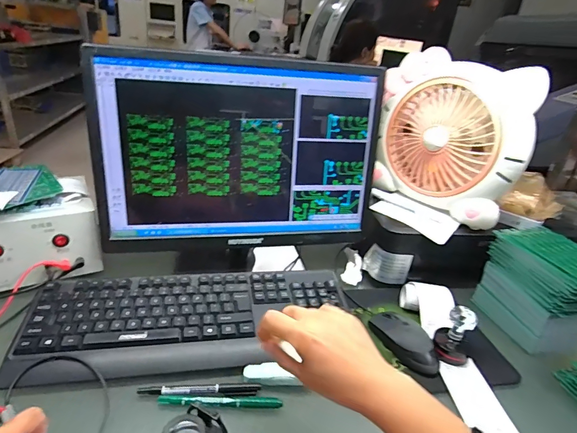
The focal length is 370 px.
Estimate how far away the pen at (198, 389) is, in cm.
43.2
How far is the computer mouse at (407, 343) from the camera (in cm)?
52.4
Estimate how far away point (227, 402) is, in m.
0.42
